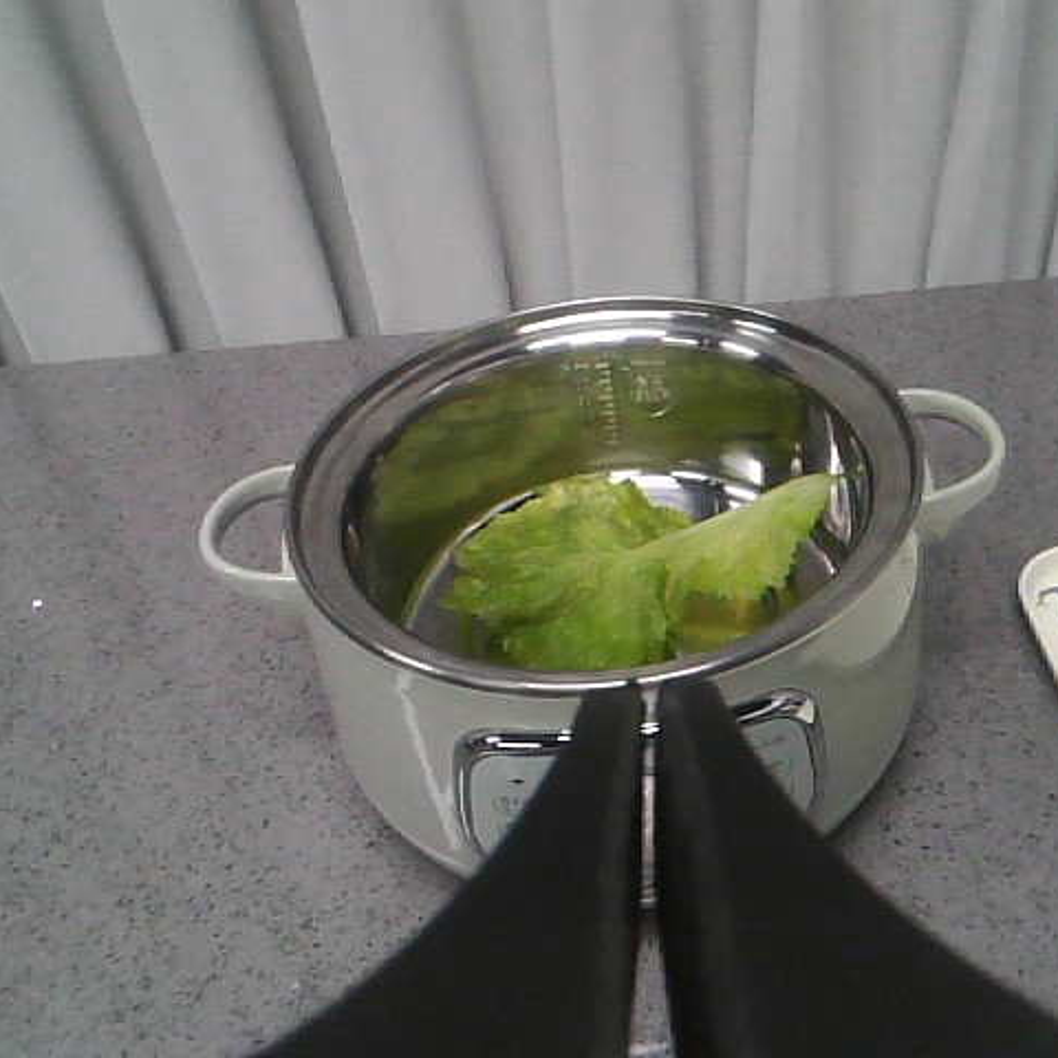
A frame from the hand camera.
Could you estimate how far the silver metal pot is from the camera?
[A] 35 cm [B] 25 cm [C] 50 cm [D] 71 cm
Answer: C
